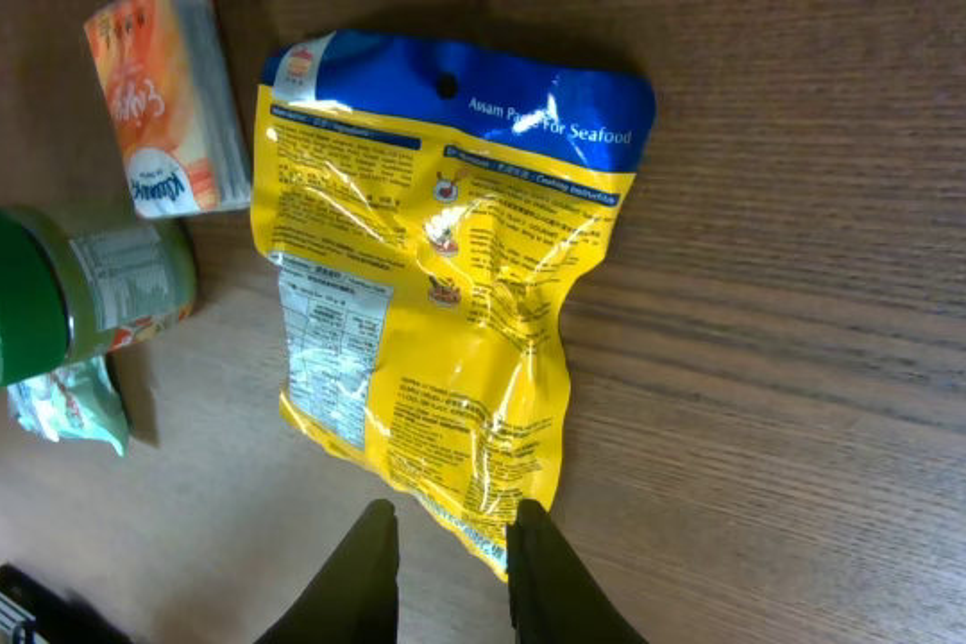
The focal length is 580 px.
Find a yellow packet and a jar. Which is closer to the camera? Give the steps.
Yellow packet: pixel (448, 151), depth ≈ 17.0 cm
Jar: pixel (34, 297), depth ≈ 20.3 cm
Comparison: 17.0 < 20.3
Closer to the camera: yellow packet
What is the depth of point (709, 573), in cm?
18.3
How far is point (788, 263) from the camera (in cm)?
14.6
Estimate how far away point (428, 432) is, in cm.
19.3
